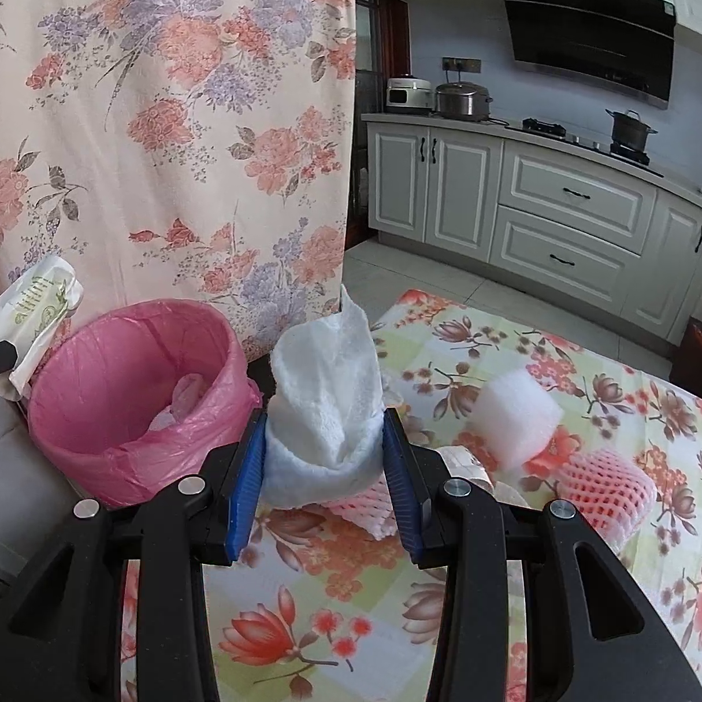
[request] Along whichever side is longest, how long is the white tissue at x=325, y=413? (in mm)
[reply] 62
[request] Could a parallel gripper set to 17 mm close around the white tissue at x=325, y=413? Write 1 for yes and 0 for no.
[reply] 0
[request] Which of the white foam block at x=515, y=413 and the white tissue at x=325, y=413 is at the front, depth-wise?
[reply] white tissue
